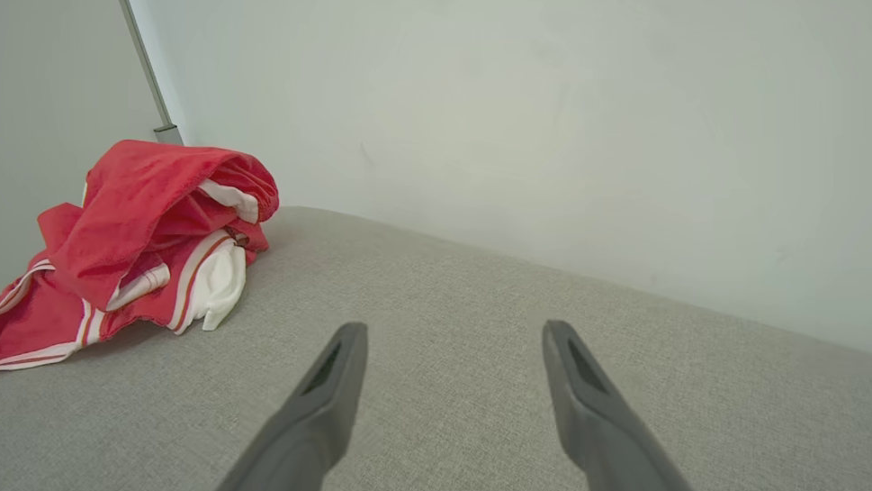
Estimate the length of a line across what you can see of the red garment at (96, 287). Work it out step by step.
Real span ≈ 23.6 cm
Edge pixels: (15, 368), (234, 151)
Apparent span = √((234 − 15)² + (368 − 151)²) = 308 px
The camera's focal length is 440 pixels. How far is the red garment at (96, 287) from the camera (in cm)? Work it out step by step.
Distance = focal length × real span / apparent span = 440 × 23.6 / 308 = 33.7 cm
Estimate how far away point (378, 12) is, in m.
0.550
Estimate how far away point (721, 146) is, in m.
0.424
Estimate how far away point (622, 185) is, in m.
0.492
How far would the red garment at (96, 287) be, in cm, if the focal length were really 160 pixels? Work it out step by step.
Distance = focal length × real span / apparent span = 160 × 23.6 / 308 = 12.3 cm
